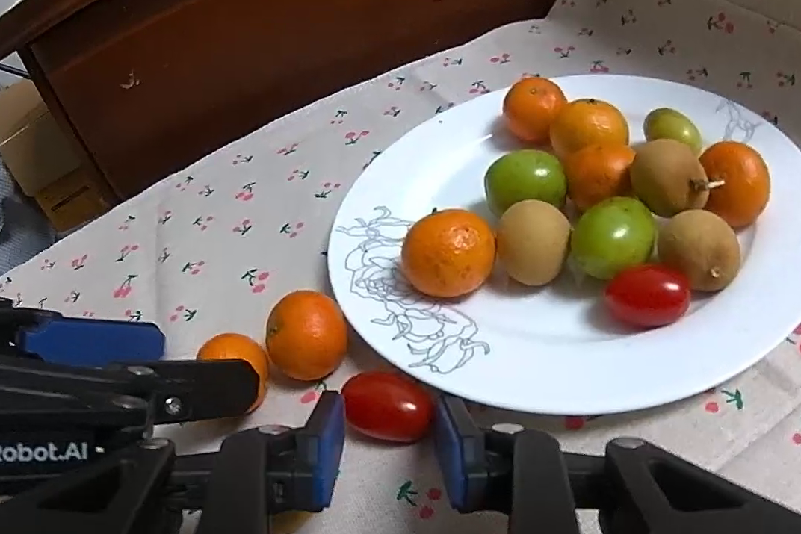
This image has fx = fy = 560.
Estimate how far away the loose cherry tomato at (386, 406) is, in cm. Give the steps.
Real size ≈ 2.1 cm
Edges: (381, 441), (393, 372)
Apparent size = sqrt((393 - 381)^2 + (441 - 372)^2) = 70 px
Distance = focal length * real size / apparent size = 560 * 2.1 / 70 = 16.8 cm
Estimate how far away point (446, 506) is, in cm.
14.7
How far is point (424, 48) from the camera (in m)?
0.39
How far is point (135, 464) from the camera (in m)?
0.08
